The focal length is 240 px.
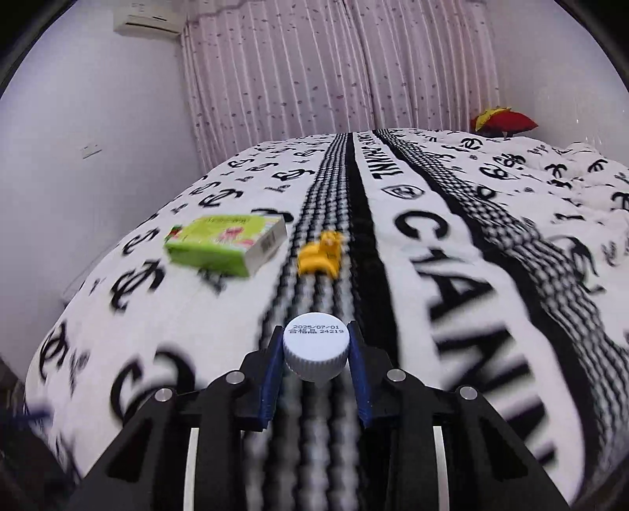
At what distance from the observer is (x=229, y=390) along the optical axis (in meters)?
0.069

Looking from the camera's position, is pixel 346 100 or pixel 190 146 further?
pixel 190 146

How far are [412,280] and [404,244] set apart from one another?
0.063 m

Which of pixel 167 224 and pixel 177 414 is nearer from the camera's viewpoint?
pixel 177 414

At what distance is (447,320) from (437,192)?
280mm

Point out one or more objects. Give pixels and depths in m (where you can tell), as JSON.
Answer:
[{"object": "green box", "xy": [228, 243], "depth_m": 0.241}, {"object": "white blanket", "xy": [452, 244], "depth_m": 0.238}, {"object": "white bottle cap", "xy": [317, 349], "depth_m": 0.103}, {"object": "yellow toy truck", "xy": [320, 254], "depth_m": 0.222}, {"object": "white wall", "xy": [91, 118]}]

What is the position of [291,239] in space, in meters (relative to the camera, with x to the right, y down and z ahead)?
(-0.031, -0.040, 0.285)

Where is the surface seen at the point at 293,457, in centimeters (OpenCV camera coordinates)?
(-1.3, 10.1, 10.4)

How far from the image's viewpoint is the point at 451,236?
0.249m

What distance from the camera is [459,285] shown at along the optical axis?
0.590ft

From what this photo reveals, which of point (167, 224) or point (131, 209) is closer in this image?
point (167, 224)

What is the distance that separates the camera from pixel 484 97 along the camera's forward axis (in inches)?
54.62

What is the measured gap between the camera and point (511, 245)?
21.2cm

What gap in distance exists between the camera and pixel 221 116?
72.71 inches

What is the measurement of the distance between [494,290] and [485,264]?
0.140 ft

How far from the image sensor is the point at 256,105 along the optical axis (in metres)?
1.792

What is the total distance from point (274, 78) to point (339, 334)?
7.740 ft

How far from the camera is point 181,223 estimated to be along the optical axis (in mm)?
407
